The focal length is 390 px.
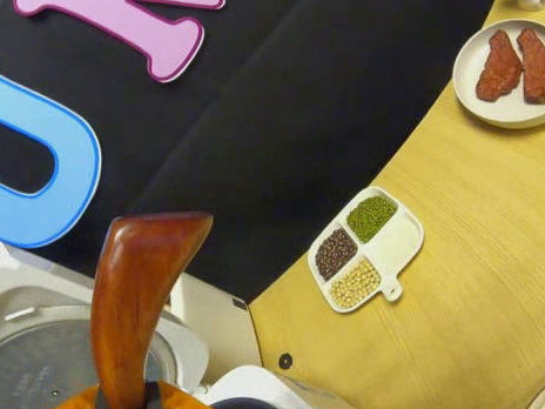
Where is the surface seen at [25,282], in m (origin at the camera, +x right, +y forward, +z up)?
(-0.155, 0.199, -0.059)

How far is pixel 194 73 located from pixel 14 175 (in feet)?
1.099

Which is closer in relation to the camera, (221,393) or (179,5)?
(221,393)

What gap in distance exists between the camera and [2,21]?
38.4 centimetres

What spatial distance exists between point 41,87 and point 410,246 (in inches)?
21.96

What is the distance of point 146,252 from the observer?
3.75 inches

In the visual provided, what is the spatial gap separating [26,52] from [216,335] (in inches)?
20.88

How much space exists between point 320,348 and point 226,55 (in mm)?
472

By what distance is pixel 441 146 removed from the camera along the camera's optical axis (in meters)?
0.490

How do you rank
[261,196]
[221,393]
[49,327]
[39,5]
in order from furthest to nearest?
1. [261,196]
2. [39,5]
3. [221,393]
4. [49,327]

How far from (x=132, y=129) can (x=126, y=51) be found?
0.443ft

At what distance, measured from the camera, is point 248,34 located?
50.4 centimetres

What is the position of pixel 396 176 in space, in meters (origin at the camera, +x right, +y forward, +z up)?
(0.189, 0.536, 0.045)

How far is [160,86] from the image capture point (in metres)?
0.502

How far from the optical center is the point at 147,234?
9.6cm

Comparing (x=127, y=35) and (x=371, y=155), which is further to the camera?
(x=371, y=155)

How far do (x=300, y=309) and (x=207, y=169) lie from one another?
27.8 centimetres

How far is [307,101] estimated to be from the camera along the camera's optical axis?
0.571 m

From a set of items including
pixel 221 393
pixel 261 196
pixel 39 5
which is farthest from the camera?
pixel 261 196

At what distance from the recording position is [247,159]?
1.921 ft

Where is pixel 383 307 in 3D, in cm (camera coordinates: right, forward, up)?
(14.5, 43.1, -13.4)

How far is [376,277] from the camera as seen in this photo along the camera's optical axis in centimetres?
45.1
